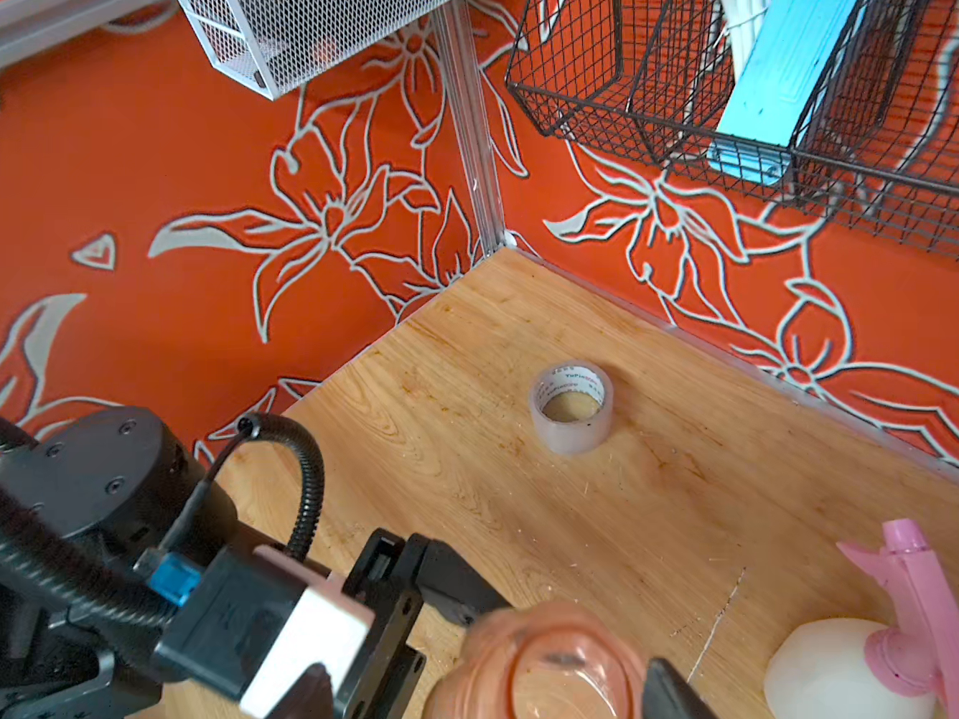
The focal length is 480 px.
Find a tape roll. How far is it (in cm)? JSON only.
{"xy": [573, 435], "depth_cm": 52.3}
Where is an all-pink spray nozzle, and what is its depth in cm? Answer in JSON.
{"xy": [922, 660], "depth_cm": 23.9}
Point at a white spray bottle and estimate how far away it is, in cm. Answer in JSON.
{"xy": [855, 675], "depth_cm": 27.7}
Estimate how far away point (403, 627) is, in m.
0.210
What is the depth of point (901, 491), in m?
0.451
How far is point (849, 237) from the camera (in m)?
0.428
